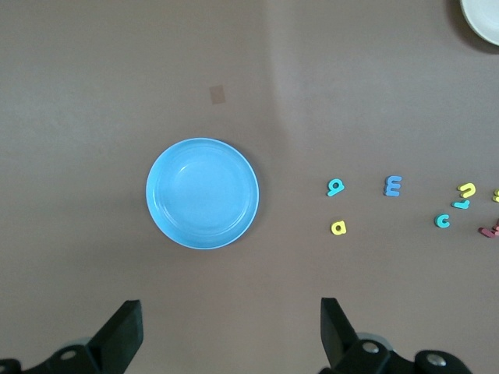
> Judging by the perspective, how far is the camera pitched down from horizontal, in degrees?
81
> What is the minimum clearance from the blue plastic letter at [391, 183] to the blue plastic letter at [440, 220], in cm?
8.1
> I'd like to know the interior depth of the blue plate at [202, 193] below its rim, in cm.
2.0
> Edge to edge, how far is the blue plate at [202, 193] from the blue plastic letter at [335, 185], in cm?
12.6
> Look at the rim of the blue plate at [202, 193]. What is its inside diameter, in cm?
18.7
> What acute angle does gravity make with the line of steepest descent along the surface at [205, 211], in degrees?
90
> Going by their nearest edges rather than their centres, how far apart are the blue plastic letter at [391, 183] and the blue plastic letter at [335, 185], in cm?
7.3
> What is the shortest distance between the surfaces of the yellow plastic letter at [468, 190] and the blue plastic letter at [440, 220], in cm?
3.9
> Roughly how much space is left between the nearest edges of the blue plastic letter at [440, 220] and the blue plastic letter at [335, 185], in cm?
17.7
